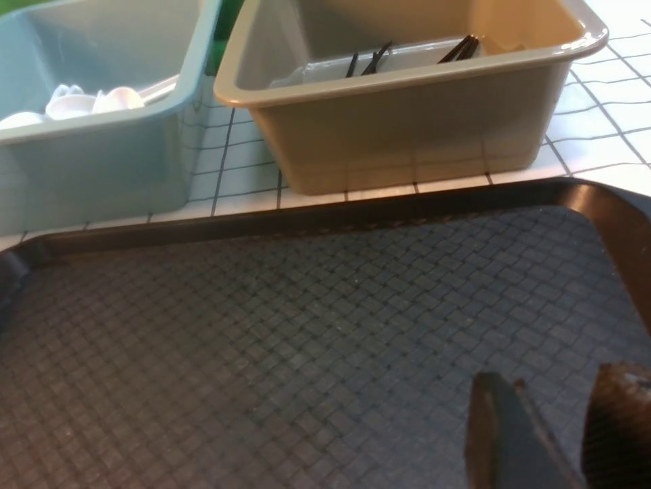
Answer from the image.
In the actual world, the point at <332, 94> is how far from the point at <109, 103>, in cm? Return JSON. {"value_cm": 28.9}
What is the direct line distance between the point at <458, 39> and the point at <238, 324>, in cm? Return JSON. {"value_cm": 40.8}
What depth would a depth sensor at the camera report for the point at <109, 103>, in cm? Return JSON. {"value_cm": 56.0}
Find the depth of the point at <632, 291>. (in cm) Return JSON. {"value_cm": 30.8}
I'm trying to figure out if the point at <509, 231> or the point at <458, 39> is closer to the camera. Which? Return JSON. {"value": "point at <509, 231>"}
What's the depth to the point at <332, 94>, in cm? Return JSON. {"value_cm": 35.5}
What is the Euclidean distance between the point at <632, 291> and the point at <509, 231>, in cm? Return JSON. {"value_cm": 7.8}
